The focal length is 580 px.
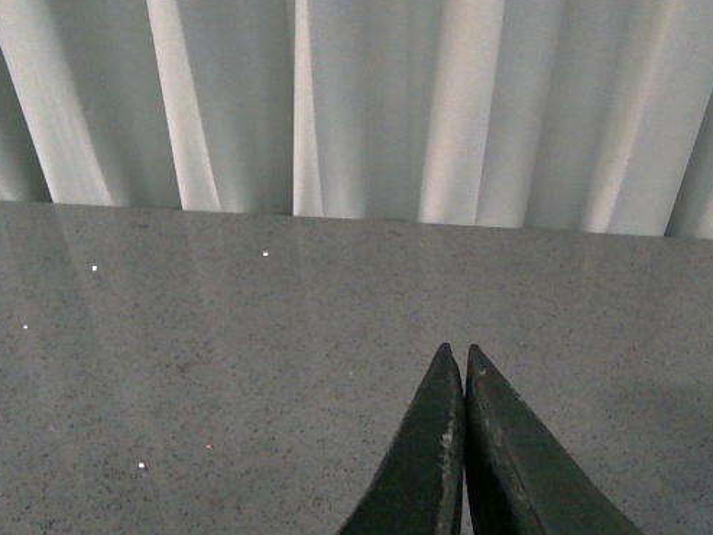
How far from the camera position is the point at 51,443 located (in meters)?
0.420

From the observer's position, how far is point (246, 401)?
0.450 metres

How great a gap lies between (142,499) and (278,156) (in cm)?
41.1

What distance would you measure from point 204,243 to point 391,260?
0.675 ft

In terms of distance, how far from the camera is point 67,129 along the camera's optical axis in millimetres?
651

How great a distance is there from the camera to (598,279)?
576 millimetres

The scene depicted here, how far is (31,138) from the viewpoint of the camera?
70.6cm

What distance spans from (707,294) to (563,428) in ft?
0.842

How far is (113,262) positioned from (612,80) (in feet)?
1.798

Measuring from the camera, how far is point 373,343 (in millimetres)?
503

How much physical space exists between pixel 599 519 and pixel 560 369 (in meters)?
0.437

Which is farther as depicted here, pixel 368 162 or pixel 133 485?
pixel 368 162

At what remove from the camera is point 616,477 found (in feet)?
1.258

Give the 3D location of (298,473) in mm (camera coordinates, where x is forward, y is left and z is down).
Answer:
(395, 38, 138)

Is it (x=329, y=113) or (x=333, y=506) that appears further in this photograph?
(x=329, y=113)

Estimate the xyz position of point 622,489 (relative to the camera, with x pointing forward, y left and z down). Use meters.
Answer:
(0.376, -0.177, 0.148)

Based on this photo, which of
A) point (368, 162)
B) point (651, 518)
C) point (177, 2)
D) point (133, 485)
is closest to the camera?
point (651, 518)

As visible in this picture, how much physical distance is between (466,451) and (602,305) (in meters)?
0.505

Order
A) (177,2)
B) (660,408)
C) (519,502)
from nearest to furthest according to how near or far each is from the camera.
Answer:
(519,502) < (660,408) < (177,2)

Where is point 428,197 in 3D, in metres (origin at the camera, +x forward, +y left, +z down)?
(0.667, -0.085, -0.082)

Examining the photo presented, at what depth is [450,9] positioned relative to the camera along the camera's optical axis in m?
0.537

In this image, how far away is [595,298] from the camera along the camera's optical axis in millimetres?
551
